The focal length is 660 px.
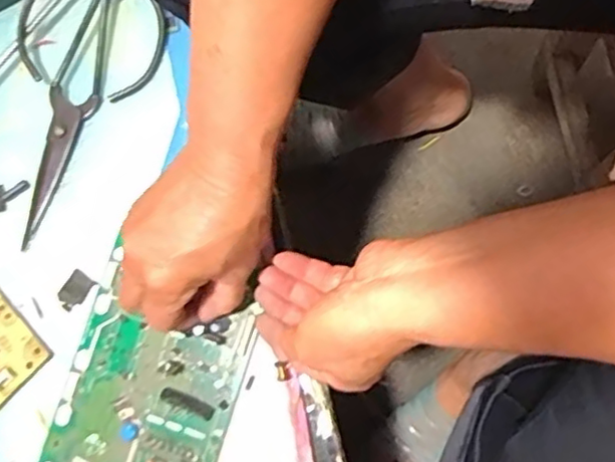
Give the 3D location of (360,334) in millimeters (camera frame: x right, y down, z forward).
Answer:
(27, 52, 330)

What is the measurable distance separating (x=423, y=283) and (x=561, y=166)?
0.483 metres

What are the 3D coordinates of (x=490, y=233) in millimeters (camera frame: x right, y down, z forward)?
(87, 1, 314)

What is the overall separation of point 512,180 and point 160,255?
493 millimetres

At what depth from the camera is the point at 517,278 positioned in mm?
291

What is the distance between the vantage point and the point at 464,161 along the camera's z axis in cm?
73.1

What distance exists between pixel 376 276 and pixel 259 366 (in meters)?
0.130

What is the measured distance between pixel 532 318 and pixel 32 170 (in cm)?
35.5

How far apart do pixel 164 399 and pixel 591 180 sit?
42.4cm

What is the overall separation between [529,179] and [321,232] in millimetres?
237

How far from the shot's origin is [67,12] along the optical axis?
0.490 metres

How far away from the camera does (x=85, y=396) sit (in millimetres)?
432

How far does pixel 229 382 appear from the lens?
42.6 centimetres

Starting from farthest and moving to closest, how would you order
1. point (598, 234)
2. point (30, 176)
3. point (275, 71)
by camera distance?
point (30, 176)
point (275, 71)
point (598, 234)

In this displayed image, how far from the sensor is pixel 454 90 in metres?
0.663

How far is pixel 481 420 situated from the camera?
1.449 ft

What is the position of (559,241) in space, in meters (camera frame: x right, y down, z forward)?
(0.110, 0.005, 0.288)

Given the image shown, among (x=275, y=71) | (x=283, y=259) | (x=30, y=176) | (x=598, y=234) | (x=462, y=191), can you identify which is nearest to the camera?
(x=598, y=234)

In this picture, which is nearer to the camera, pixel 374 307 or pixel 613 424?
pixel 613 424

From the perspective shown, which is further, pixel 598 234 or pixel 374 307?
pixel 374 307

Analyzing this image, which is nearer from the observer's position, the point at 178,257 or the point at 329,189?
the point at 178,257

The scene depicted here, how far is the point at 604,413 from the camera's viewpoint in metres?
0.293

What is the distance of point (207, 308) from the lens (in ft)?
1.313
